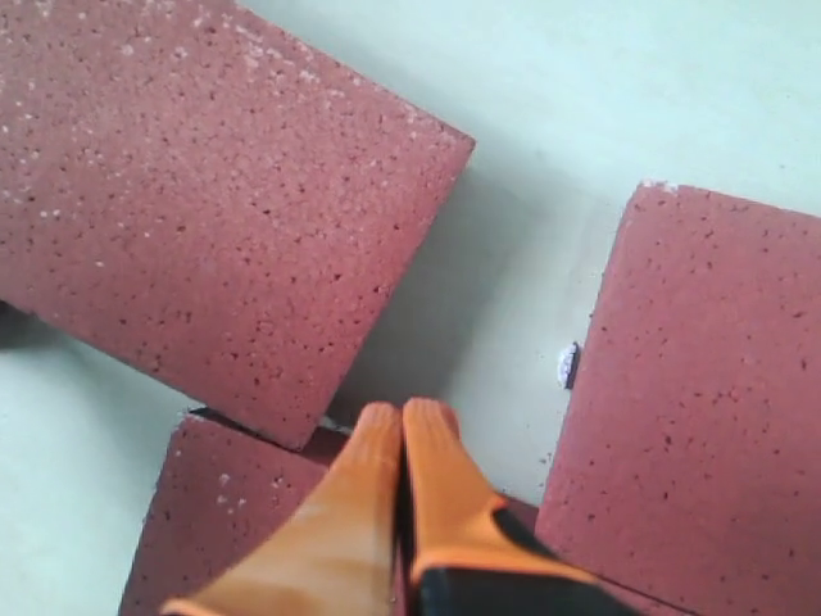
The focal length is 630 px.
Distance from the jaw tips to the flat brick at column 699, row 386 along the approach axis? (in cm) Digits only. -> 6.1
What's the move from fingertips to the tilted brick at column 220, row 207, per gripper axis? (in cm) -> 5.6 to the left; 2.5 up; 8.9 forward
Gripper needs to go left or right to reach the flat brick at column 699, row 386? -> right
